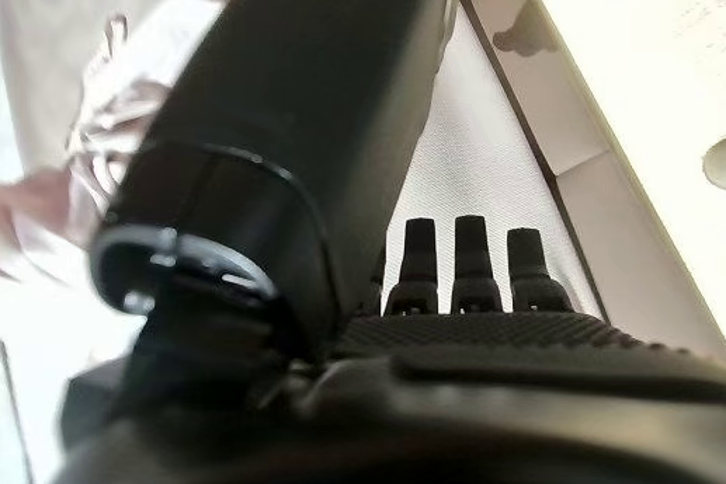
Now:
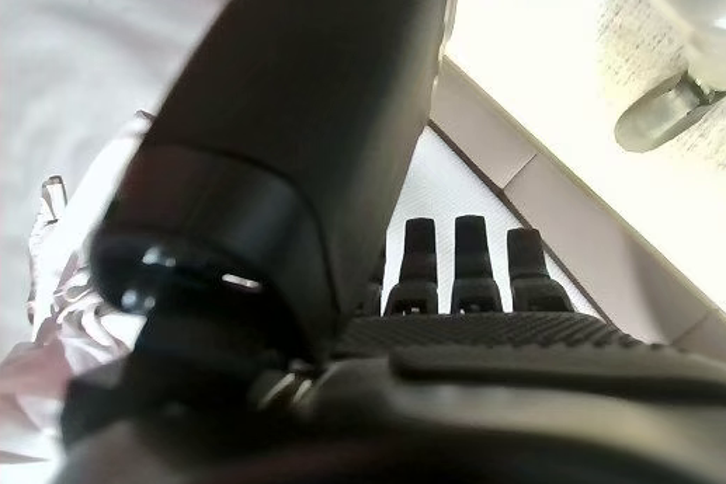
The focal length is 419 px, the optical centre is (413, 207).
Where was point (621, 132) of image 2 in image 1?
[711, 161]
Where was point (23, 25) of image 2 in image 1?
out of view
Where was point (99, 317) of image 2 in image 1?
[108, 163]
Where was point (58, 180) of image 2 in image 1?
[122, 19]
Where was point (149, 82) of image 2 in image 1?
out of view
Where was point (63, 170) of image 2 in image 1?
[129, 10]
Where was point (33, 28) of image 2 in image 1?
out of view
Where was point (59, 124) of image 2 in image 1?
out of view
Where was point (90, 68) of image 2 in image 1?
out of view
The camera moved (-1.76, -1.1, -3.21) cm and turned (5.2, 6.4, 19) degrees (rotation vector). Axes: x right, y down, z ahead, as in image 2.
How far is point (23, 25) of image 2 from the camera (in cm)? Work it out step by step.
Same point in image 1: out of view, so can't triangulate
Depth by eye: about 45.7 cm
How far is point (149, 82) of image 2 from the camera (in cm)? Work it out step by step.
Same point in image 1: out of view, so can't triangulate
Depth by eye: about 41.9 cm
